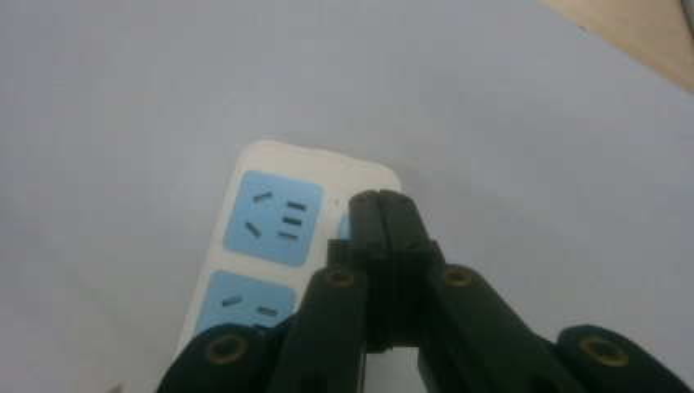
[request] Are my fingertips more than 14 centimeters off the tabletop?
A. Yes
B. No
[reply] B
